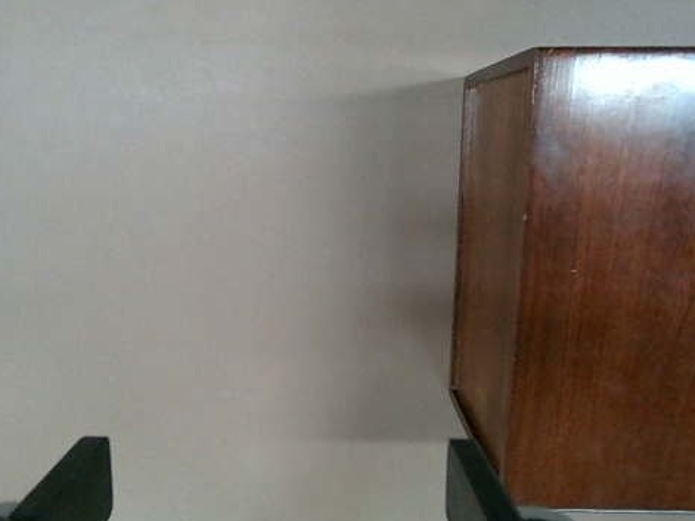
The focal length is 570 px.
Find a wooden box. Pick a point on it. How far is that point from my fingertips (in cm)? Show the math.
Where the fingertips would meet: pixel (278, 469), depth ≈ 16.4 cm
Wooden box: pixel (616, 353), depth ≈ 41.4 cm
Forward = object depth - fingertip depth = 41.4 - 16.4 = 25.0 cm
Right of the fingertips ≈ 23.0 cm
Down from the fingertips ≈ 1.1 cm
Distance = sqrt(forward^2 + right^2 + down^2) = sqrt(25.0^2 + 23.0^2 + 1.1^2) = 34.0 cm
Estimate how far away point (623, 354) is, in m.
0.41
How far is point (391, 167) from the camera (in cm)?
60.2
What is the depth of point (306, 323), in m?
0.64
